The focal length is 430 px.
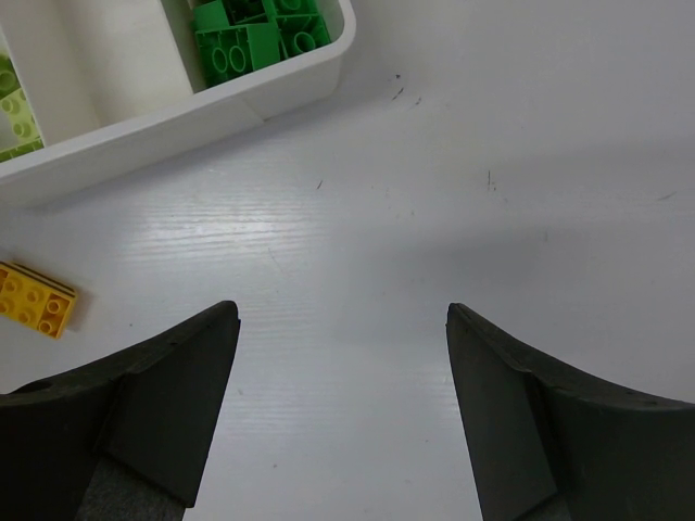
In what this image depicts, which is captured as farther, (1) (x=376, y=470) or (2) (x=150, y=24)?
(1) (x=376, y=470)

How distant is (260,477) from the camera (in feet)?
1.036

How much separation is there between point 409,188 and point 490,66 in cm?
9.7

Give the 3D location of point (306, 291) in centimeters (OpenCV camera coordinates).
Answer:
(-3.6, 2.4, 30.1)

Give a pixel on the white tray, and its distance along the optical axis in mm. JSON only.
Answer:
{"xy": [163, 122], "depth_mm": 202}

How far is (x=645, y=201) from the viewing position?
11.45 inches

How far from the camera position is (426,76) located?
285mm

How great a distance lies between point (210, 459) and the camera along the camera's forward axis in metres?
0.315

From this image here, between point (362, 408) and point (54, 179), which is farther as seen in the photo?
point (362, 408)

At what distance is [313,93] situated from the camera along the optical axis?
0.857 feet

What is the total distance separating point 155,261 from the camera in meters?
0.301

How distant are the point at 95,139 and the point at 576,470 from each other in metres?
0.229

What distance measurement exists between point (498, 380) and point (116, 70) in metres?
0.311

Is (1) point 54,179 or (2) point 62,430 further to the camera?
(1) point 54,179

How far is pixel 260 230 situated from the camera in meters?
0.297

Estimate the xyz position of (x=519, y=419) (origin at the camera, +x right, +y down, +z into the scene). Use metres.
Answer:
(0.032, 0.032, 0.083)

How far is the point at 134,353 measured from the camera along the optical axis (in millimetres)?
95

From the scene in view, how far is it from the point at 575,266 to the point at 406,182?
131 millimetres

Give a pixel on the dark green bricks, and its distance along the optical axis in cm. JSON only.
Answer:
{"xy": [250, 38], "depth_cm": 21.2}
